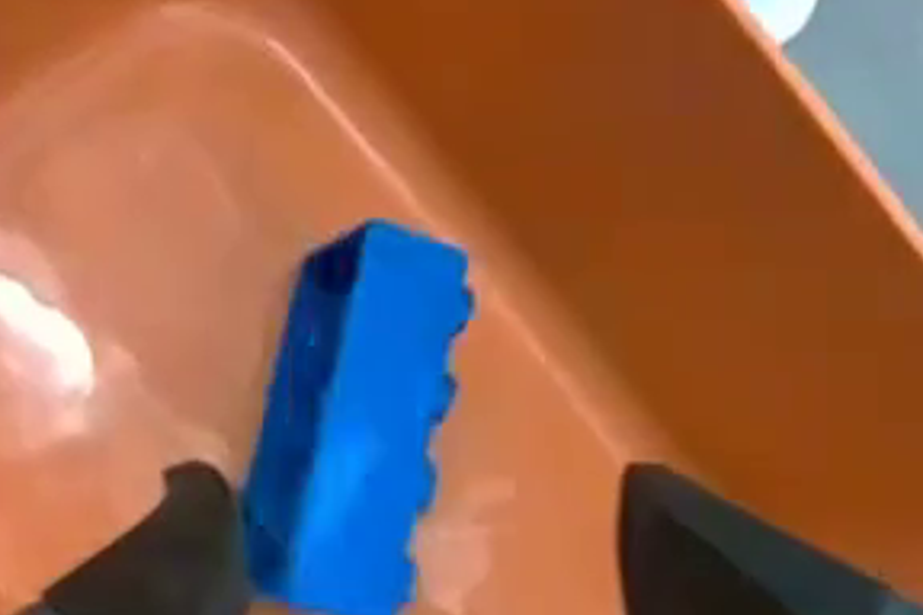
From the blue block at <363, 411> to the orange bin at <796, 174> it is 78mm.
In real life, the blue block at <363, 411> is about 65mm long.
